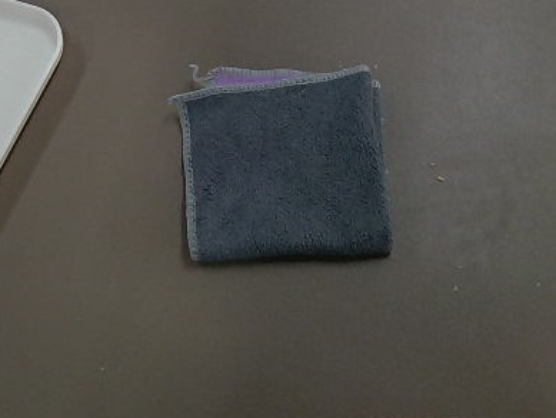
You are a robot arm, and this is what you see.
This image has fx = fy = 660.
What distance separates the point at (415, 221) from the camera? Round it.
0.41 metres.
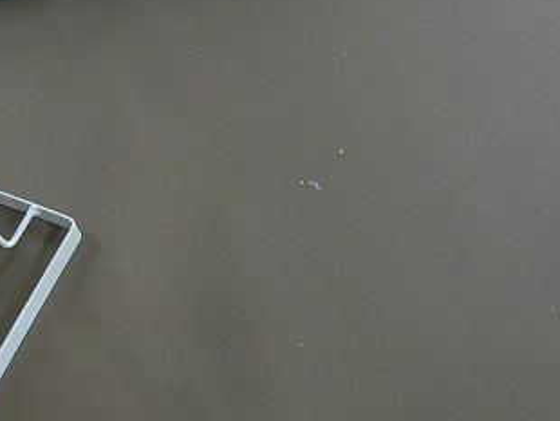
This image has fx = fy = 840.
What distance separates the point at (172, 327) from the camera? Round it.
0.42 metres.
